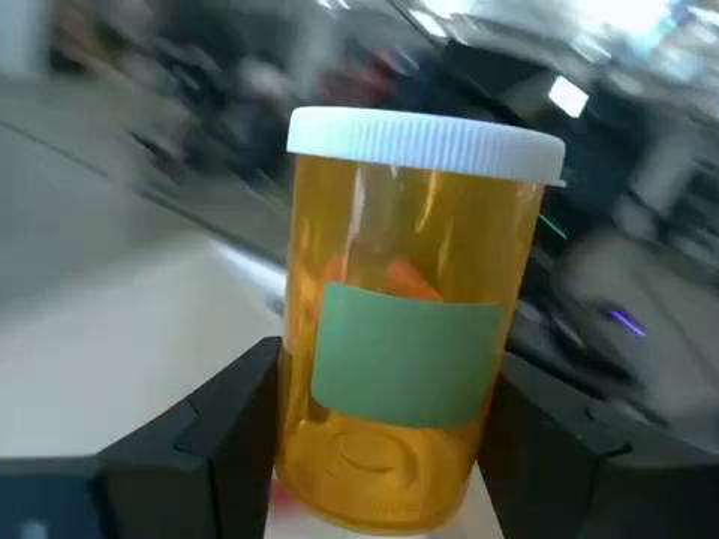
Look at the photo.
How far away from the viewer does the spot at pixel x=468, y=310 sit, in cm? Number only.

7.3

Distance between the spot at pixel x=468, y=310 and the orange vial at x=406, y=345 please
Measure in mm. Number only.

11

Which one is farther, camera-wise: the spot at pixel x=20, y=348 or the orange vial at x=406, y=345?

spot at pixel x=20, y=348

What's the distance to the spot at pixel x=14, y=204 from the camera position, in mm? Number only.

2616

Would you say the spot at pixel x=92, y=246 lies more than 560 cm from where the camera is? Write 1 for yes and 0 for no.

0

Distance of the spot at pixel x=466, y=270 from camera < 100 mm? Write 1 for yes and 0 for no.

1

